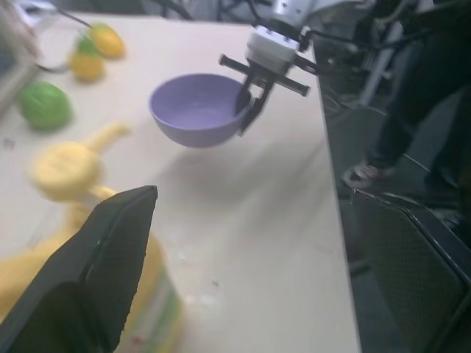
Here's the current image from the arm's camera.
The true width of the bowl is 0.122 metres.
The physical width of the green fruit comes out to 0.070 metres.
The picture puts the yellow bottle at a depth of 0.152 metres.
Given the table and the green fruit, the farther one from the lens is the green fruit.
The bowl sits 0.408 metres from the camera.
